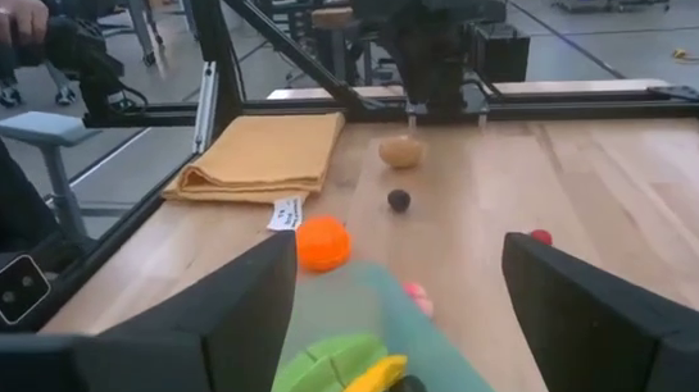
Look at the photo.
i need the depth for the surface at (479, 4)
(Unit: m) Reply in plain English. In this image, the depth of the surface at (479, 4) is roughly 0.388 meters.
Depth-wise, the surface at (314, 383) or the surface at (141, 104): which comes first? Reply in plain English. Measured from the camera, the closer of the surface at (314, 383) and the surface at (141, 104) is the surface at (314, 383).
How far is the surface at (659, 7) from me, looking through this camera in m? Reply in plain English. From the lens, the surface at (659, 7) is about 4.588 meters away.
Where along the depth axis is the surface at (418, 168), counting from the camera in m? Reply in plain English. The image puts the surface at (418, 168) at a depth of 0.521 meters.
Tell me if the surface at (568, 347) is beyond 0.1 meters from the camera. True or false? false
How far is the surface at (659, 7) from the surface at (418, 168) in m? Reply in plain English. The real-world distance between the surface at (659, 7) and the surface at (418, 168) is approximately 5.832 meters.
